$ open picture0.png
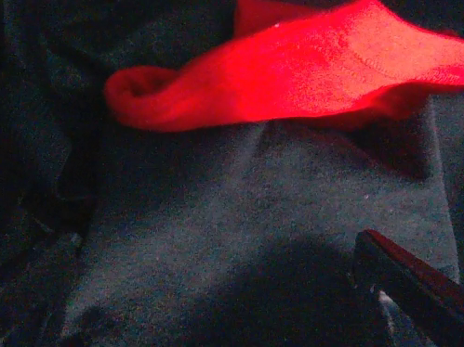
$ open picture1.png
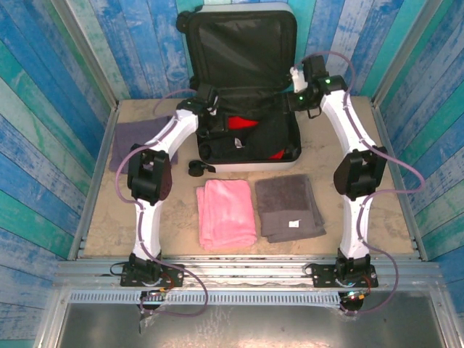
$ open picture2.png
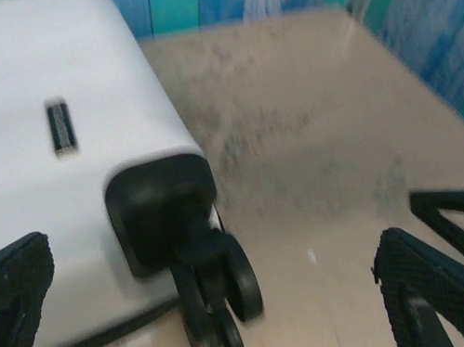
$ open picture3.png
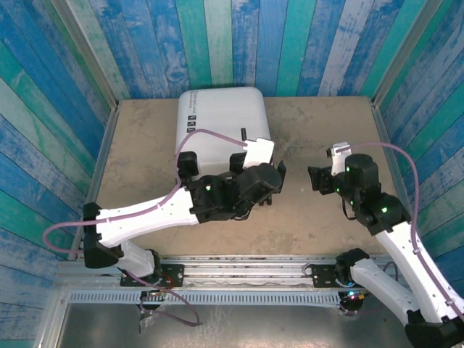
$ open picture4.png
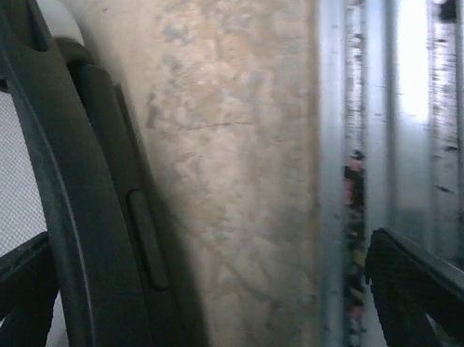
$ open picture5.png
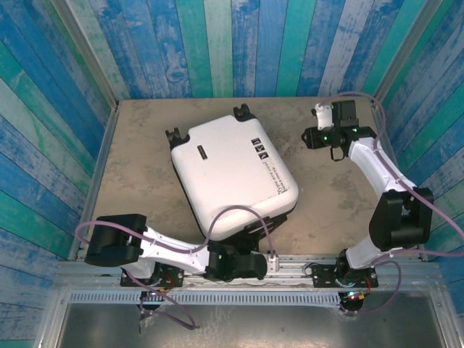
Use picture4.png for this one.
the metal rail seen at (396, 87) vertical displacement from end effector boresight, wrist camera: 0.033 m up
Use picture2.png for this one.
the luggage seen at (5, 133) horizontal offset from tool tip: 0.141 m left
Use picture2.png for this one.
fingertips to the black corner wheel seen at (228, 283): 0.009 m right, 0.109 m down, 0.078 m forward
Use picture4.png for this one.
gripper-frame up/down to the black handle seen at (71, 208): 0.013 m up
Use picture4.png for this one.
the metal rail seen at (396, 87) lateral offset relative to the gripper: 0.056 m right
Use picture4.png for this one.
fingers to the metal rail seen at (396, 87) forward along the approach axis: 0.034 m
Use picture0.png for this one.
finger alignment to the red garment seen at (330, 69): 0.046 m right, 0.027 m up
